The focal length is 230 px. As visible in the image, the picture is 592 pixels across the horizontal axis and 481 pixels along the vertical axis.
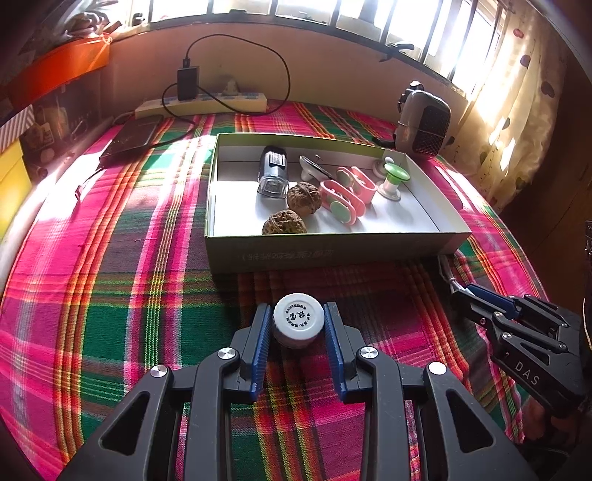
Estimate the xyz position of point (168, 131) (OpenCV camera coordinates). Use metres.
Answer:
(-0.194, -0.183, 0.274)

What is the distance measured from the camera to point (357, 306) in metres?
0.150

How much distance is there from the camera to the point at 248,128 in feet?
0.983

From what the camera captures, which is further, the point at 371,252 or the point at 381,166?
the point at 381,166

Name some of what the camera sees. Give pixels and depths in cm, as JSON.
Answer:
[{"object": "small white bottle", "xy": [298, 319], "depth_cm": 11.2}, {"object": "open green-and-white box", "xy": [333, 252], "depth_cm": 15.0}, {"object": "power strip", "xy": [202, 104], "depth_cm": 32.1}, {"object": "green-topped spool", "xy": [392, 181], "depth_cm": 23.3}]

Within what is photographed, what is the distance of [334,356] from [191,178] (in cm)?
20.5

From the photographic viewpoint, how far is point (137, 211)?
0.165 meters

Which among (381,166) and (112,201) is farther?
(381,166)

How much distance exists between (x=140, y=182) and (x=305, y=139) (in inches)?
7.28

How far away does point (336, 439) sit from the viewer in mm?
92

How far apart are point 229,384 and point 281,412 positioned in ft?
0.175

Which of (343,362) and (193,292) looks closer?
(343,362)

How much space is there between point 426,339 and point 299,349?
0.096m

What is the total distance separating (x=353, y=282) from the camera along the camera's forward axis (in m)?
0.162

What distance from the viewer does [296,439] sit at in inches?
3.55

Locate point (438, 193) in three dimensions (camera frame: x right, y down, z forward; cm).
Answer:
(16.6, -6.7, 22.2)

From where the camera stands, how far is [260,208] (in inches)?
7.50

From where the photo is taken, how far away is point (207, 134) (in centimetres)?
27.6
